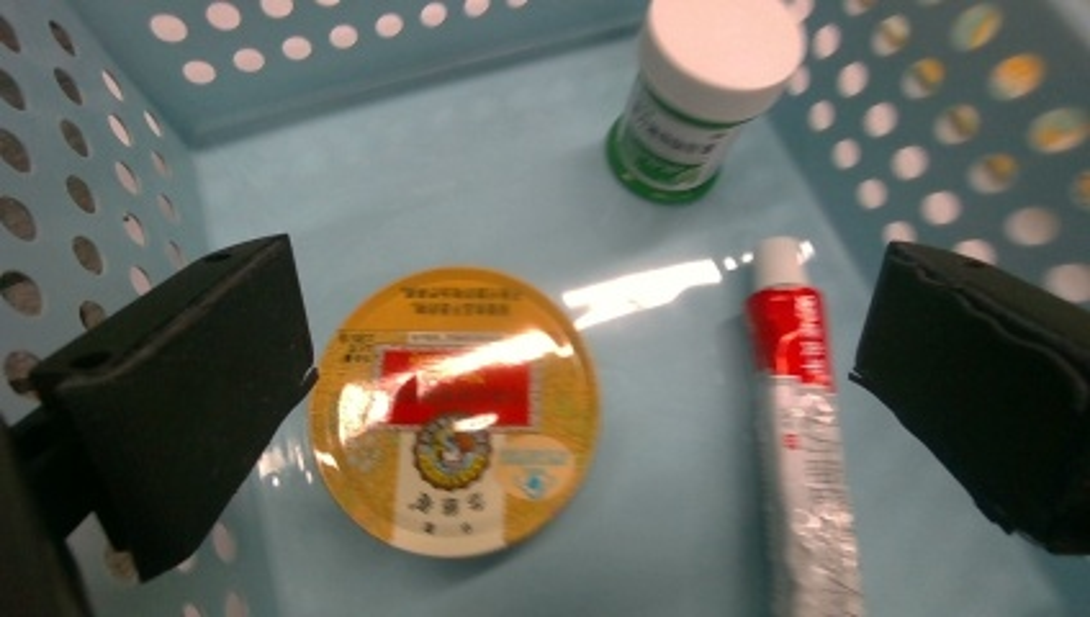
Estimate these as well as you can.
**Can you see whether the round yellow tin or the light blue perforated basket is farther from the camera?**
the light blue perforated basket

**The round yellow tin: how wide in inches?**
It measures about 2.6 inches.

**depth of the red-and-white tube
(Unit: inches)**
5.1 inches from the camera.

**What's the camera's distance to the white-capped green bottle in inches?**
5.3 inches, roughly.

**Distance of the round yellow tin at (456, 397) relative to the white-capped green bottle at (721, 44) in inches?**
4.2 inches or so.

